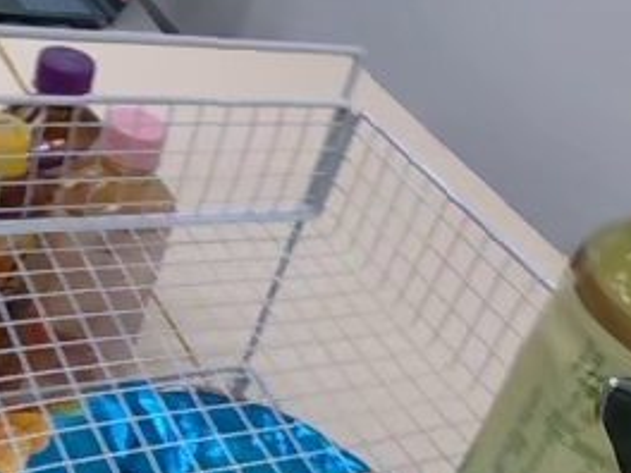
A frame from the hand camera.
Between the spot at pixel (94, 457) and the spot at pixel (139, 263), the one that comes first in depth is the spot at pixel (94, 457).
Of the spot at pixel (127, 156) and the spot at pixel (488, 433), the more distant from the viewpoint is the spot at pixel (127, 156).
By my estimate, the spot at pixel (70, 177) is 0.420 m from the camera.
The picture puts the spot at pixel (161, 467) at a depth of 0.339 m.
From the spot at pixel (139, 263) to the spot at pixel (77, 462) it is 0.136 m.
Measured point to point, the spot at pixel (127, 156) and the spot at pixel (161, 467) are 0.150 m apart.
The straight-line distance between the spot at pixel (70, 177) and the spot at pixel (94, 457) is 0.146 m.
